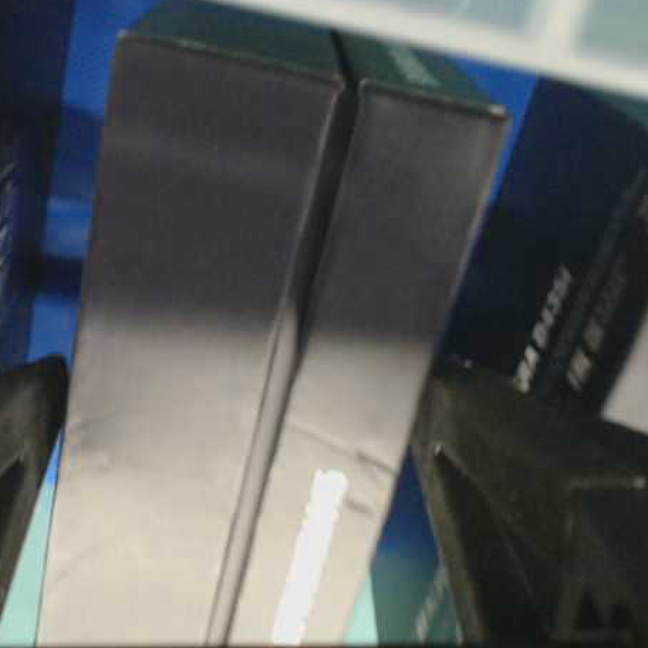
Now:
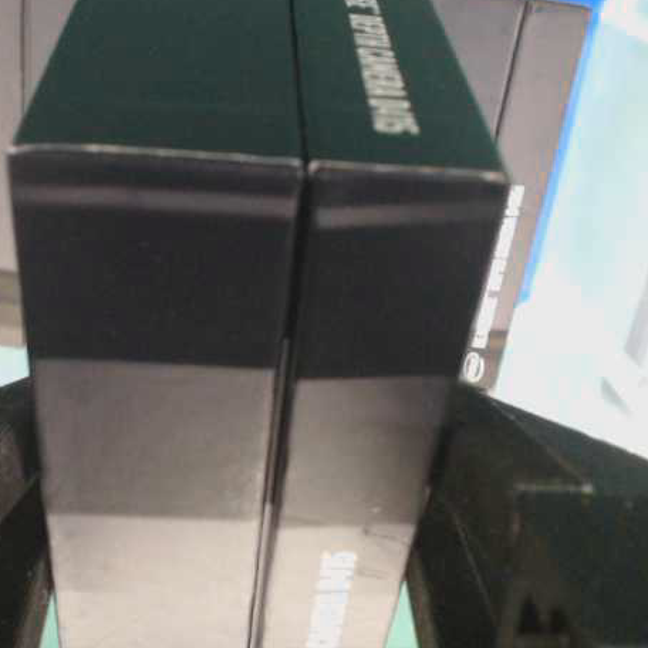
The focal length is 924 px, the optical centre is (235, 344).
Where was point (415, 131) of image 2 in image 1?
moved
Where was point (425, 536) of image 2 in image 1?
on the gripper
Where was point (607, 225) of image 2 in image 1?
out of view
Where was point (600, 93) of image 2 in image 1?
out of view
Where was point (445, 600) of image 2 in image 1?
on the gripper
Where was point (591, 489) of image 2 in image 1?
on the gripper
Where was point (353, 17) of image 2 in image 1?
out of view
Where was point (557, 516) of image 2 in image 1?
on the gripper
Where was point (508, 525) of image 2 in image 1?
on the gripper
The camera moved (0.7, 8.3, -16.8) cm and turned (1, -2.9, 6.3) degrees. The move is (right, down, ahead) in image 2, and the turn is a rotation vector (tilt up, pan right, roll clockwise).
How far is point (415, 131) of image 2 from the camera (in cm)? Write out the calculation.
Match in image 1: it moved, so can't triangulate
Depth ≈ 10.2 cm
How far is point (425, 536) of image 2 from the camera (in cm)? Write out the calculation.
Match in image 1: it moves with the camera, so can't triangulate
Depth ≈ 12.8 cm
